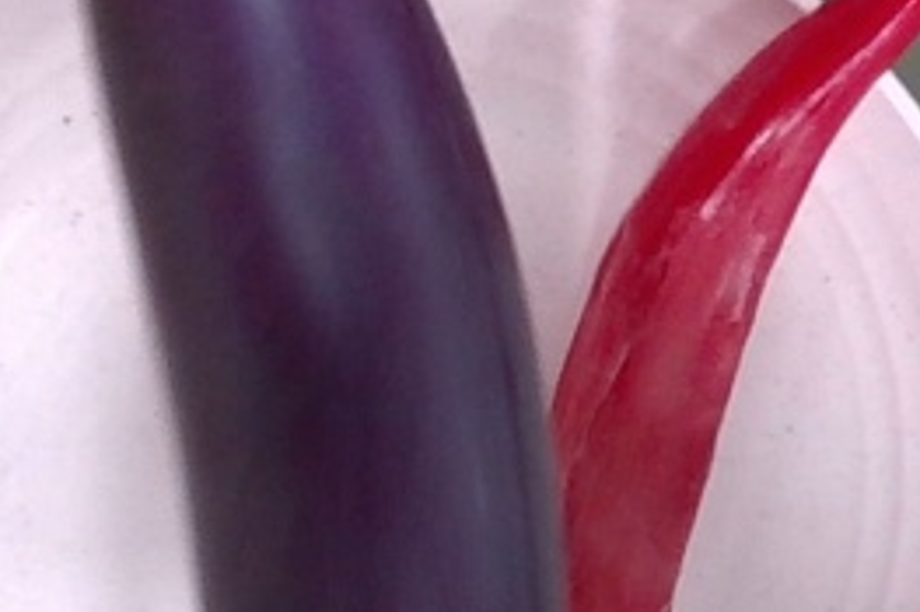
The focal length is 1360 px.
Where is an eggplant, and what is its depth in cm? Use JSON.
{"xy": [330, 260], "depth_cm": 12.8}
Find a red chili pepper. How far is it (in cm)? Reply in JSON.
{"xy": [648, 372], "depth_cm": 20.3}
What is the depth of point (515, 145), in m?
0.207
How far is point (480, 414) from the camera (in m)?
0.131
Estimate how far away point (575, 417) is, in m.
0.206
